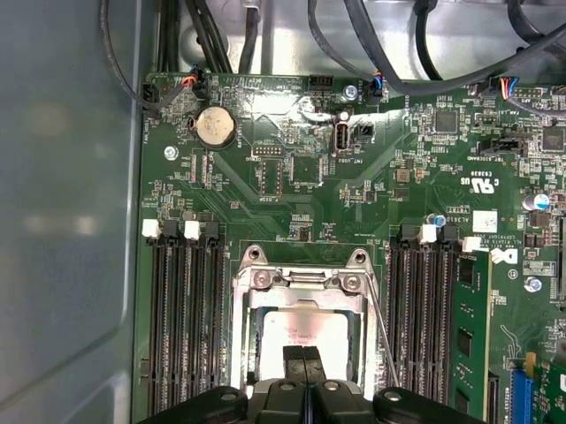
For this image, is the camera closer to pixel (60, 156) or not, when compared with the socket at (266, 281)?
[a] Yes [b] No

[a] Yes

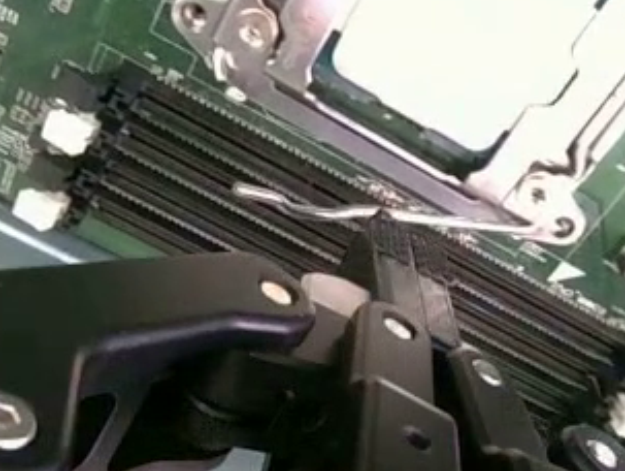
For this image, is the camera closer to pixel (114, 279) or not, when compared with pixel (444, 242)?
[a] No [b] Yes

[b] Yes

